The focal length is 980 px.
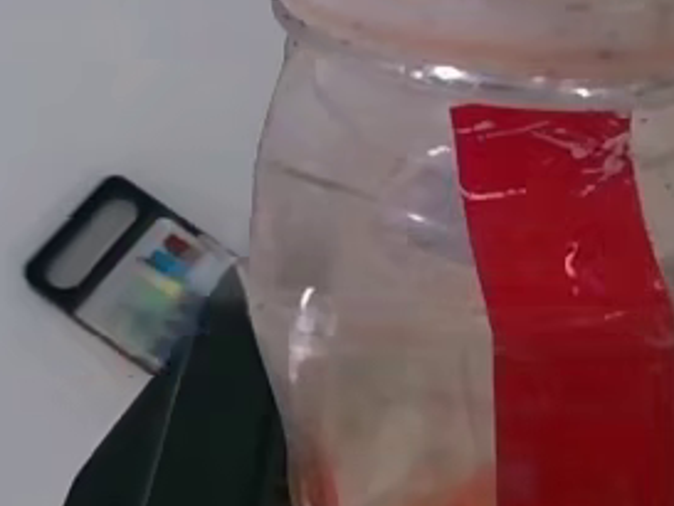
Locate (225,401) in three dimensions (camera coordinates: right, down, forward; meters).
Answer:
(-0.008, 0.010, 0.071)

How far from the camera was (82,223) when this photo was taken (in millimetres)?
563

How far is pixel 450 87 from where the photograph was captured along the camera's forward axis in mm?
65

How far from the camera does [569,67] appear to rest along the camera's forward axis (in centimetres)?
6.2

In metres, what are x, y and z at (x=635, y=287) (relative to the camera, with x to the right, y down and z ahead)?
(0.019, 0.002, 0.060)

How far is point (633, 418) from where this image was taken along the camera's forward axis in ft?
0.199

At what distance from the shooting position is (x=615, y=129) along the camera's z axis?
6.2 cm

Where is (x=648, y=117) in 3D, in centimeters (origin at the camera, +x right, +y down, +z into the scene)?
(2.1, -0.9, 6.4)

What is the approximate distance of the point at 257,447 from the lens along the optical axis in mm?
67

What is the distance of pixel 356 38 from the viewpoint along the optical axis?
2.59 inches

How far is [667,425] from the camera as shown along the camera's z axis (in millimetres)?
61

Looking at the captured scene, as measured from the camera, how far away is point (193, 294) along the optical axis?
1.771 ft
